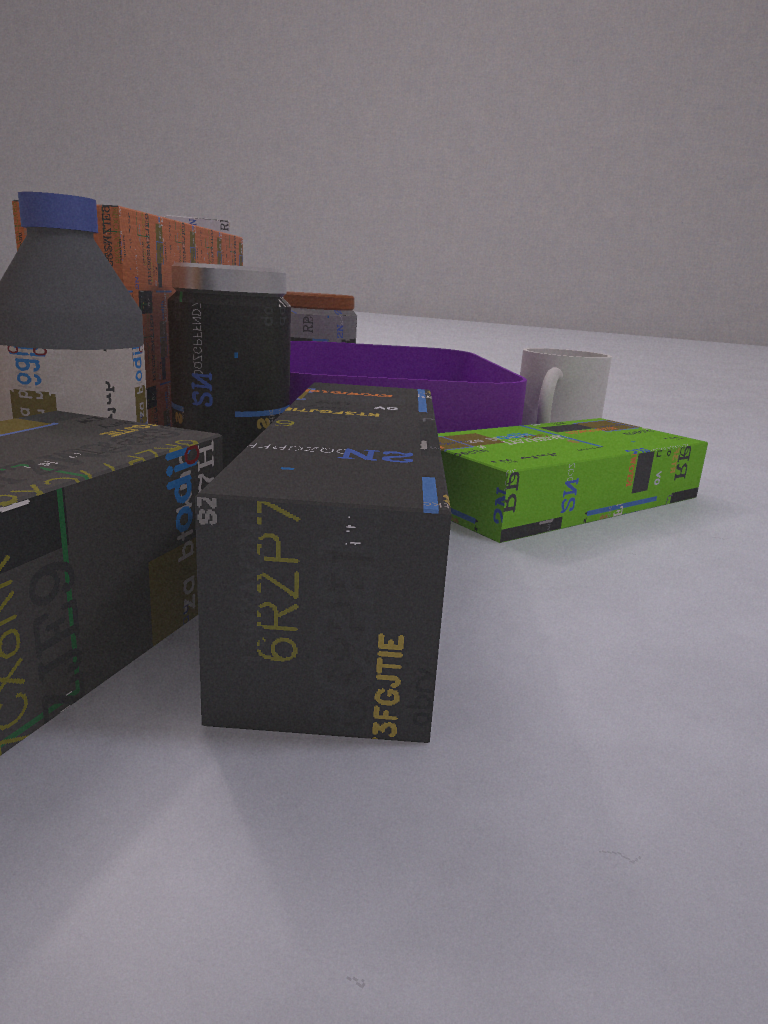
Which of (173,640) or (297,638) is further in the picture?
(173,640)

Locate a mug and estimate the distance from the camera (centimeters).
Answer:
[571, 385], 52.5 centimeters

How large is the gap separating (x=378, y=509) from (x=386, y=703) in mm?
56

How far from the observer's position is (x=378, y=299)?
312.2 centimetres

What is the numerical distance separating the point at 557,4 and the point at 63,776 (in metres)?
3.08

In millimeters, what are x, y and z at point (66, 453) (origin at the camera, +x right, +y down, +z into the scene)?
(-98, -18, 210)

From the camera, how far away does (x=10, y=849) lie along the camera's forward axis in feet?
0.48

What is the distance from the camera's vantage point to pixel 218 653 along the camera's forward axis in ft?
0.60

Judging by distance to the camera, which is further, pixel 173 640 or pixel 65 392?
pixel 65 392

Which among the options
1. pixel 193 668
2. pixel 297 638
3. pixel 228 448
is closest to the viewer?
pixel 297 638

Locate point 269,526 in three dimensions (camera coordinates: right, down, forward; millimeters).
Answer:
(-29, 4, 171)

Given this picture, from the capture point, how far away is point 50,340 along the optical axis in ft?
0.91

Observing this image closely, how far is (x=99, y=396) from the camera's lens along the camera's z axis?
29.0cm

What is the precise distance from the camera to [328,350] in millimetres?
686

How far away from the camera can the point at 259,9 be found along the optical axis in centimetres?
306.1

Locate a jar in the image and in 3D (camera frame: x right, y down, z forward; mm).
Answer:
[228,350], at (-84, -87, 365)

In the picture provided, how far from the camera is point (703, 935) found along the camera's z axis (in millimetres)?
138

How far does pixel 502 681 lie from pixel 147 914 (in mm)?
126

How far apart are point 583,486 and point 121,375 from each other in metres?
0.24
